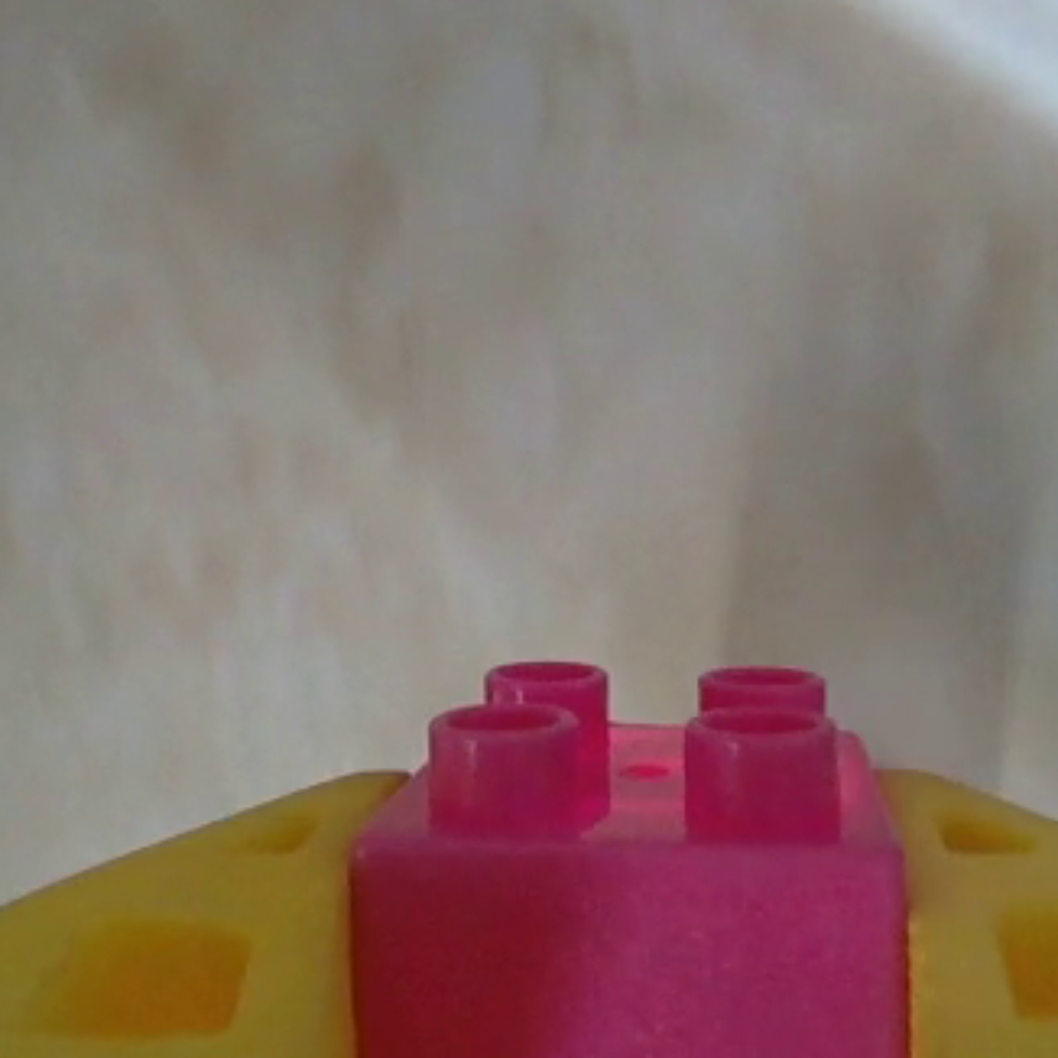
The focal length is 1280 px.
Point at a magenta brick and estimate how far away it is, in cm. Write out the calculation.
Pixel: (647, 946)
Opposite edges: (352, 898), (903, 898)
Size in pixels = 903 - 352 = 551 px
Real size ≈ 3.1 cm
Depth = focal length · real size / size in pixels = 1280 · 3.1 / 551 = 7.2 cm
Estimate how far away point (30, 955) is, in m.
0.066
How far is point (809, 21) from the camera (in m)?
0.237
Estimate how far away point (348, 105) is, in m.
0.273
